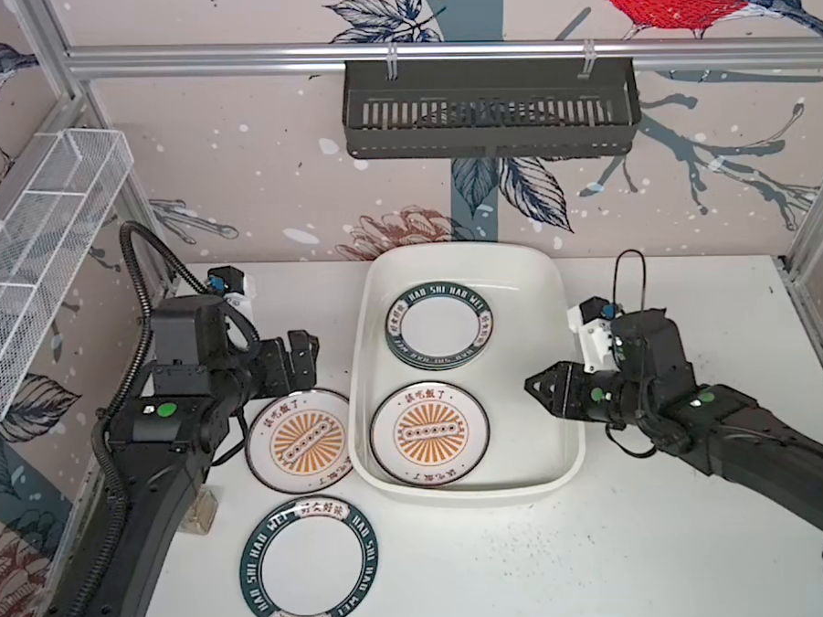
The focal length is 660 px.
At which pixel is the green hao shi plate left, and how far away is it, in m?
(309, 564), 0.876 m
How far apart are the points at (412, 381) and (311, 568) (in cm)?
31.3
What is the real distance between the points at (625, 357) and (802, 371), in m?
0.564
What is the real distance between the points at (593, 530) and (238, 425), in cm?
50.4
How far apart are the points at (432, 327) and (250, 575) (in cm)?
46.9
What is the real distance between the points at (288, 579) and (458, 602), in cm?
22.2
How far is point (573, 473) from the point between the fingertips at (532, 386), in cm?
12.7
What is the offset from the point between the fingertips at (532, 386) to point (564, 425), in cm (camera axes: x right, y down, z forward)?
6.2, 7.0, 12.2
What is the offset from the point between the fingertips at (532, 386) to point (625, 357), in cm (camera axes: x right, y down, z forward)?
7.5, -4.6, -16.9
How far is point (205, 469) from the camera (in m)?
0.571
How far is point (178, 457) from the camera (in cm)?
52.8
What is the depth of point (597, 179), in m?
1.148
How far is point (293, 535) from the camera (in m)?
0.908
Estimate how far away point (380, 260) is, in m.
1.127
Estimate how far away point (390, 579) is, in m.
0.864
